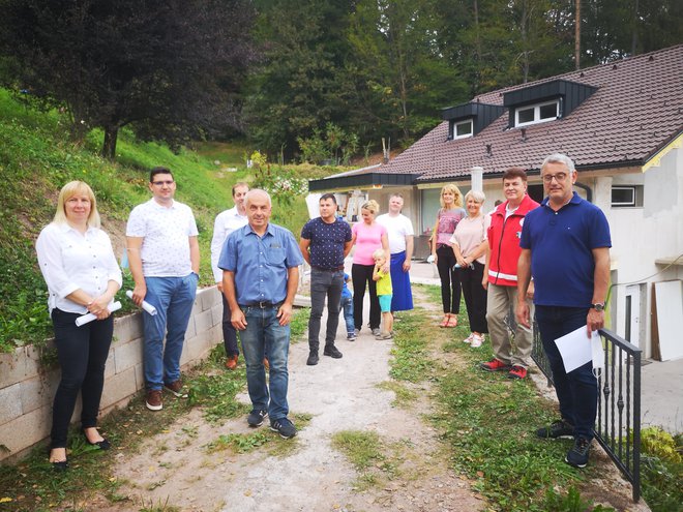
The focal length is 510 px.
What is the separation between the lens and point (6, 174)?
19.6ft

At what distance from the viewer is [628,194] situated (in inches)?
490

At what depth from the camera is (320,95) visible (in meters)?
34.0

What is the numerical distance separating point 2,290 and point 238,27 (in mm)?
9776

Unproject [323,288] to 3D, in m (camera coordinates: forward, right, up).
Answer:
(5.30, -0.19, -0.33)

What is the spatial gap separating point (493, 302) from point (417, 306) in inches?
138

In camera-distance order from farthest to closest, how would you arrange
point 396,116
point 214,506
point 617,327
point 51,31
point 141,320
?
1. point 396,116
2. point 617,327
3. point 51,31
4. point 141,320
5. point 214,506

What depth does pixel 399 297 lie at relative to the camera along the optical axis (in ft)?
21.1

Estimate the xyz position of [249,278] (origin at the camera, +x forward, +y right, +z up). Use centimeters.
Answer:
(369, -66, -17)

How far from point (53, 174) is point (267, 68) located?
29292mm

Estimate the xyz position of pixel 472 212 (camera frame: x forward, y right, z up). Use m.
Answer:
(5.70, 1.46, 0.49)

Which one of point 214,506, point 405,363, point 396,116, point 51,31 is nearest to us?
point 214,506

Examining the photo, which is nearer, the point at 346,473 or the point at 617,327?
the point at 346,473

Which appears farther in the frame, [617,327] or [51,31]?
[617,327]

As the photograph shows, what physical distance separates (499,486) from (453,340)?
3106 millimetres

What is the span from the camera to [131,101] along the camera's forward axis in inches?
418

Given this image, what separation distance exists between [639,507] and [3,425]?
370 centimetres

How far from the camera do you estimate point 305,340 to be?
6.25m

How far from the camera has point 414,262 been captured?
48.9 ft

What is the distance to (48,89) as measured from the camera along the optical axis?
32.7ft

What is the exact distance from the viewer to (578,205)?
322cm

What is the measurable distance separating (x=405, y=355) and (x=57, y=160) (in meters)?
5.73

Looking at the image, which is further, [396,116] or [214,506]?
[396,116]
